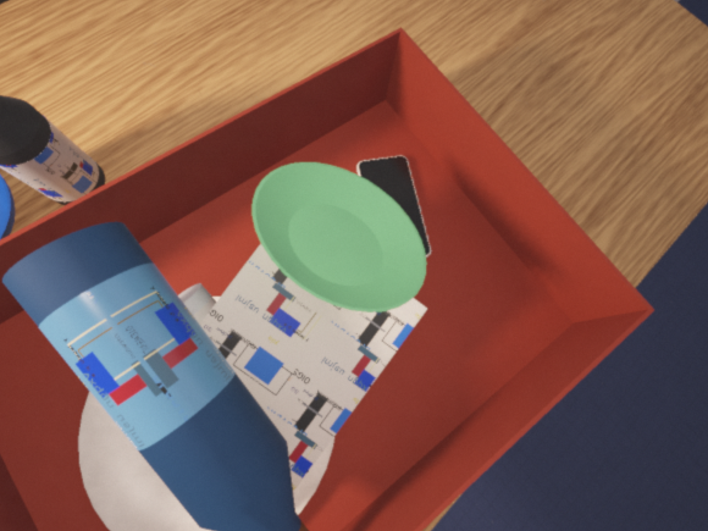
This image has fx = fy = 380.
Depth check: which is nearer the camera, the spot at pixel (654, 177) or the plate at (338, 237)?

The plate at (338, 237)

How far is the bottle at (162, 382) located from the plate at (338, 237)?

7.5 in

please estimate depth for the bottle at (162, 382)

11.0 in

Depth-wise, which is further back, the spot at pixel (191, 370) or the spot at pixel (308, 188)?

The spot at pixel (308, 188)

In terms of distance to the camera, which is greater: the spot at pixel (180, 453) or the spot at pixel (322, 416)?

The spot at pixel (322, 416)

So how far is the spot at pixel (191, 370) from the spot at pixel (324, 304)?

5.2 in

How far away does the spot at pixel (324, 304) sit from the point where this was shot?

14.8 in

